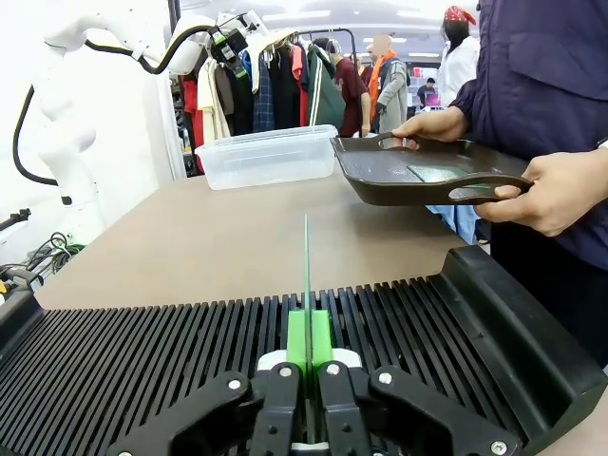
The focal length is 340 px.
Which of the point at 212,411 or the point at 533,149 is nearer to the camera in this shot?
the point at 212,411

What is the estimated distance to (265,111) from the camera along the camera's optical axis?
1.81 m

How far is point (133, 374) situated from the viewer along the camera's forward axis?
8.01 inches

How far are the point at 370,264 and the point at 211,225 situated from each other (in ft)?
0.96

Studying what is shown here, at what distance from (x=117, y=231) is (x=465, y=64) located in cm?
226.5

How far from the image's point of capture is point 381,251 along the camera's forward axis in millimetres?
392

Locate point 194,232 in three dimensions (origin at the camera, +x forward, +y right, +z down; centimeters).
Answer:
(52.5, -17.6, -0.4)

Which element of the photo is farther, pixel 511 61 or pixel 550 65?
pixel 511 61

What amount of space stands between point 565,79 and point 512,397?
1.189 ft

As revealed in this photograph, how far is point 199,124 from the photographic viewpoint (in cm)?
198.5

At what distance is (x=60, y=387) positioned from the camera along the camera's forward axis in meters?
0.19

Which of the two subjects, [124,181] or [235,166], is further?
[124,181]

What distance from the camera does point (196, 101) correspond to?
1.90 meters

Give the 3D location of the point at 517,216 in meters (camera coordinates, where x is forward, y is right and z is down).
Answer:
(0.293, 0.210, -0.019)

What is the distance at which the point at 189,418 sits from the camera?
0.08 m

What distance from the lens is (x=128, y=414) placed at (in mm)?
169

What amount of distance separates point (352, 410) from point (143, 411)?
15.2 centimetres

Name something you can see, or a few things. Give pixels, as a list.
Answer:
- PCB (306, 275)
